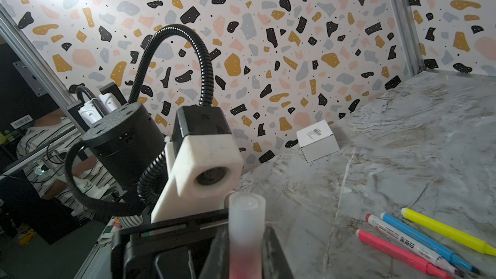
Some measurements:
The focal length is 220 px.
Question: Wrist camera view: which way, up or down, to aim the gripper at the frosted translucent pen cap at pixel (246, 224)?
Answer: Up.

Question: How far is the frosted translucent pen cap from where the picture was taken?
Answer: About 3.2 inches.

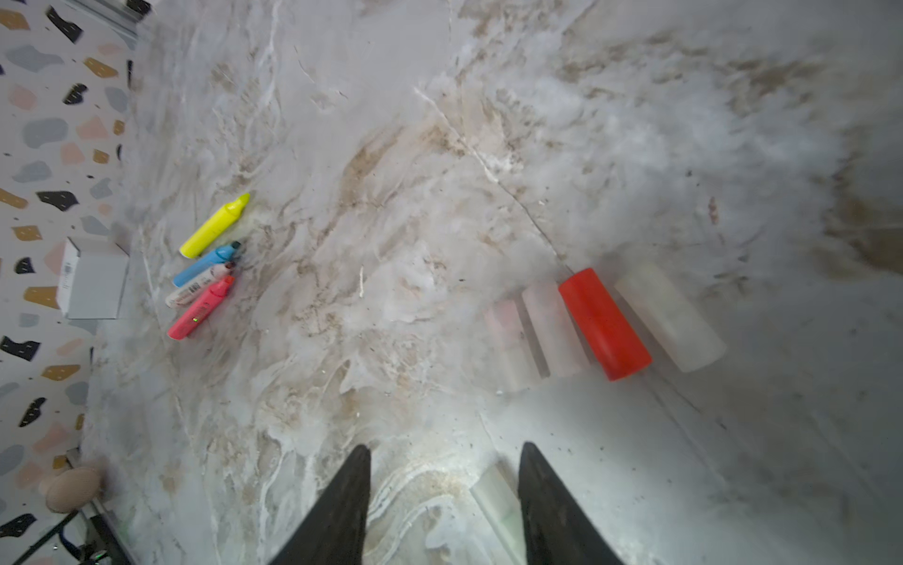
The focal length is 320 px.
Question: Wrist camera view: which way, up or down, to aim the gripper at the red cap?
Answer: Up.

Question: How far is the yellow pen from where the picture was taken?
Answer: About 11.8 inches.

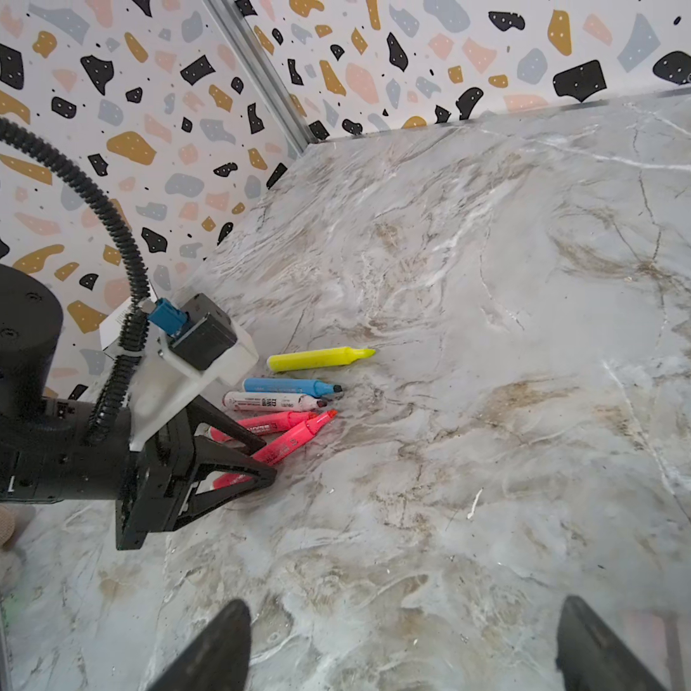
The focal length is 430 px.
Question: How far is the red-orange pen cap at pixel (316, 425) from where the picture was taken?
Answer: About 13.8 inches.

